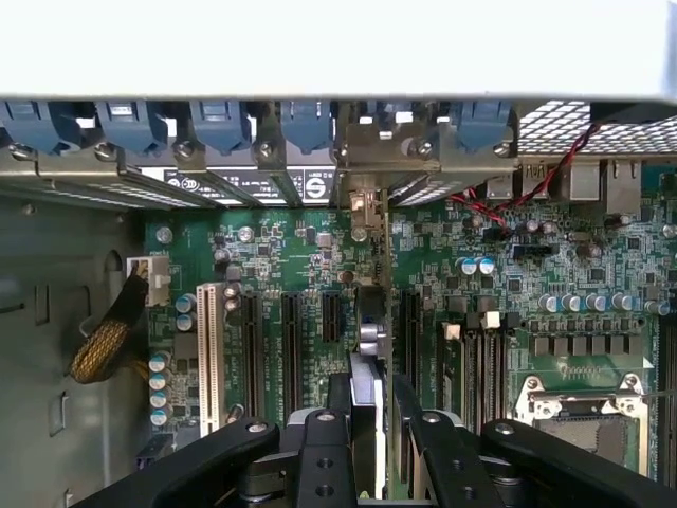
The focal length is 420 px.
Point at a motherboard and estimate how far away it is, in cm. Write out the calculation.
Pixel: (546, 304)
Endpoints: (148, 321), (663, 321)
Apparent size = 663 - 148 = 515 px
Physical size ≈ 27.6 cm
Depth = focal length × physical size / apparent size = 420 × 27.6 / 515 = 22.5 cm
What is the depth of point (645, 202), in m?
0.223
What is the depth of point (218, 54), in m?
0.063
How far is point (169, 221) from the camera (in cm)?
21.4
